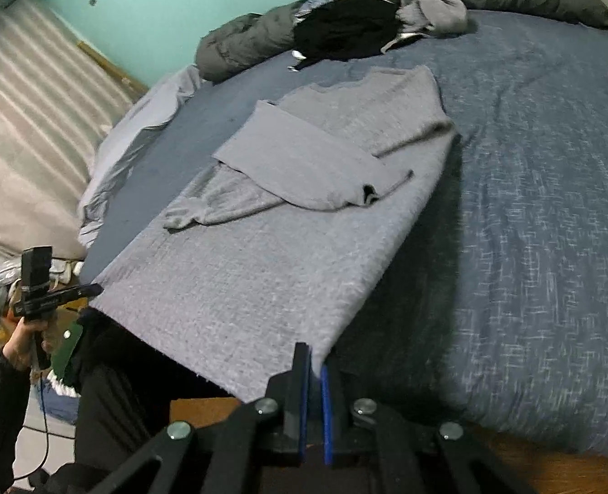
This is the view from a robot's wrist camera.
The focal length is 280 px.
pixel (341, 76) distance from lens: 596 mm
pixel (161, 203) distance to camera: 673 mm
lens-to-pixel (493, 165) distance: 284 mm
point-to-point distance pixel (161, 203)–pixel (329, 360): 707 mm
pixel (329, 360) or pixel (486, 319) in front: pixel (329, 360)
3D distance between pixel (341, 76) and pixel (486, 319): 628 mm
